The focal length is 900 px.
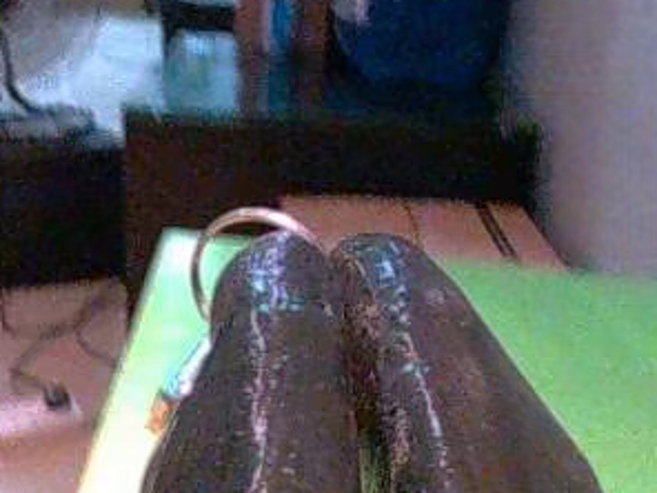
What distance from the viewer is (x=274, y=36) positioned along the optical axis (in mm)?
1342

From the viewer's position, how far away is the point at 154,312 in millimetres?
611

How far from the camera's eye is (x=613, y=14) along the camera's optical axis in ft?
2.99

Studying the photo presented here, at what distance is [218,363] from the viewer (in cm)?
7.3

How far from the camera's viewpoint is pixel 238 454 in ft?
0.20

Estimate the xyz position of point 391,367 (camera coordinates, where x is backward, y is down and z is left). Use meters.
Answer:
(-0.072, 0.010, -0.005)

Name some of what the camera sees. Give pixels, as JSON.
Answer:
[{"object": "small silver key ring", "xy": [236, 227]}]

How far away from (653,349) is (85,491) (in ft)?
1.33

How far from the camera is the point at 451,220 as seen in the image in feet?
3.40

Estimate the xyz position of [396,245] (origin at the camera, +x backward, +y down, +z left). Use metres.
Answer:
(-0.089, 0.000, -0.007)

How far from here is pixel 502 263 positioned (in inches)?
37.38

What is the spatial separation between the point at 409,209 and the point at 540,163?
0.18 meters

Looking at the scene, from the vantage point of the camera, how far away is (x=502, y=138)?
1.07 meters
